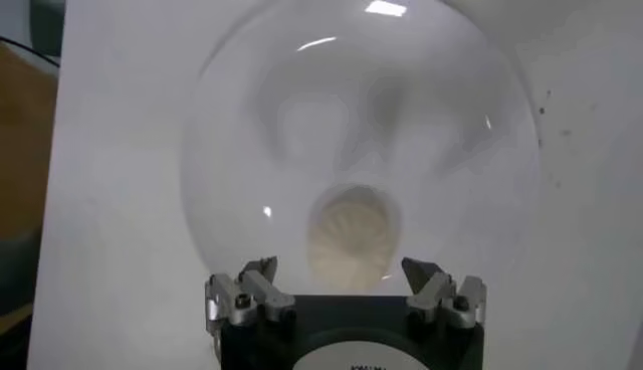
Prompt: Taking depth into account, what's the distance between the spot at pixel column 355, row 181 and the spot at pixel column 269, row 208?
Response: 3.4 in

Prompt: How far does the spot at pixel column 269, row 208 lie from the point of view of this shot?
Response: 12.4 in

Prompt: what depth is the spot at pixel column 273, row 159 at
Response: 12.1 in

